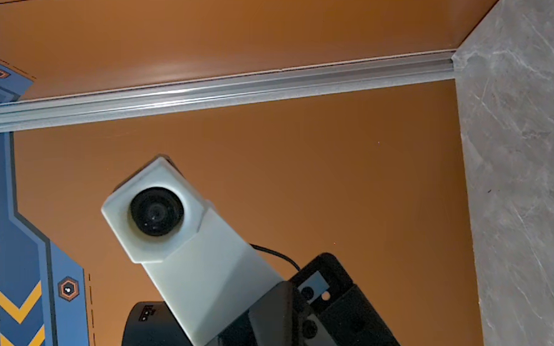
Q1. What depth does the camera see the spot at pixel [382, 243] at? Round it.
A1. 80 cm

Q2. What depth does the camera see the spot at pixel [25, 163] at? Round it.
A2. 87 cm

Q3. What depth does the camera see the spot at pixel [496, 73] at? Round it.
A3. 60 cm

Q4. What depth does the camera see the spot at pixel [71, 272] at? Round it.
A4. 84 cm

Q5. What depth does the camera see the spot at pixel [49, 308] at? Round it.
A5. 84 cm

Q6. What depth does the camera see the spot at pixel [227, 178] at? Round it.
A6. 84 cm

